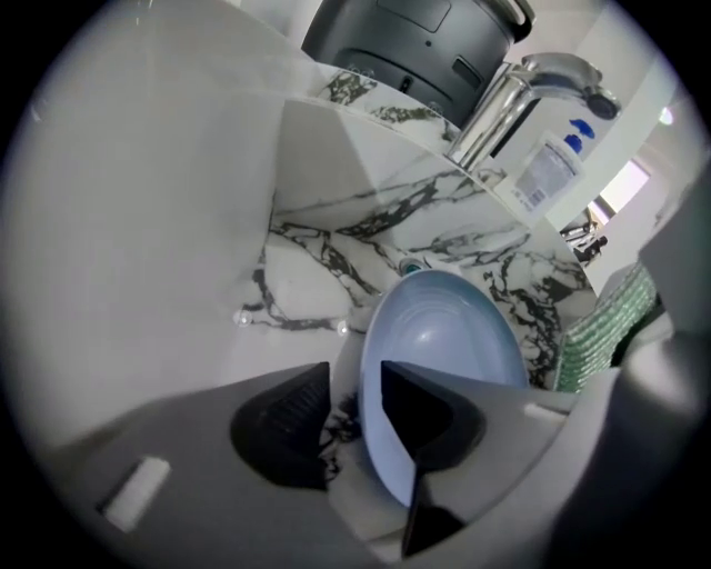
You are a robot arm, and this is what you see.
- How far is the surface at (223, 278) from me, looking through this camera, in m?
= 0.085
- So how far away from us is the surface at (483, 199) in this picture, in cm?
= 16.4
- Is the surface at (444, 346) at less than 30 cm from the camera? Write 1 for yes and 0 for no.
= 1
